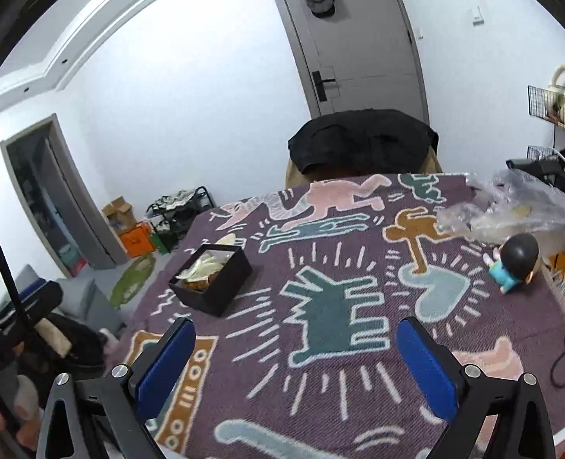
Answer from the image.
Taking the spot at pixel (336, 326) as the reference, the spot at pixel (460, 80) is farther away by fifty-three centimetres.
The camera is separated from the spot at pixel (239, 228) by fifty-nine centimetres.
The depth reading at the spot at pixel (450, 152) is one hundred twenty-three centimetres.
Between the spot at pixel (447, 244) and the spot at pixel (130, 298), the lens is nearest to the spot at pixel (447, 244).
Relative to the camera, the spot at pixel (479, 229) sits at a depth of twenty-seven centimetres.
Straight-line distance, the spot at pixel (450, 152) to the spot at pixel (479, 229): one hundred thirty-three centimetres.
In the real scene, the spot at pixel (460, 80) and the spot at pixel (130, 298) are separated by two hundred eighty-six centimetres, point to point.
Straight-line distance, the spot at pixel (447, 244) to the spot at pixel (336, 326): twenty-four centimetres.
